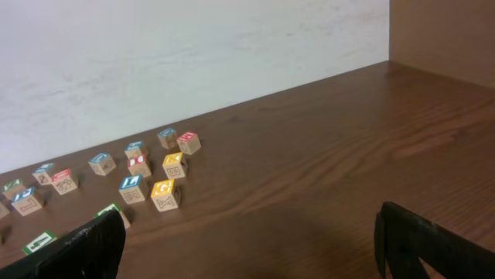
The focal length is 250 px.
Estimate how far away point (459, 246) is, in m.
0.064
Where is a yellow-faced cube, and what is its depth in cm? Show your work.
Location: (165, 193)
Endpoints: (162, 181), (169, 209)
Apparent size = √((169 - 162)² + (209 - 181)²) = 29 px
Actual size ≈ 4.2 cm
Distance from the camera = focal length · actual size / apparent size = 250 · 4.2 / 29 = 36.2 cm
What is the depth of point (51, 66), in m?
0.505
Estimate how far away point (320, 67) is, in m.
0.661
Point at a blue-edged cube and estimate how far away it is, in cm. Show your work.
Location: (133, 189)
Endpoints: (127, 176), (139, 201)
Apparent size = √((139 - 127)² + (201 - 176)²) = 28 px
Actual size ≈ 4.3 cm
Distance from the camera = focal length · actual size / apparent size = 250 · 4.3 / 28 = 38.4 cm
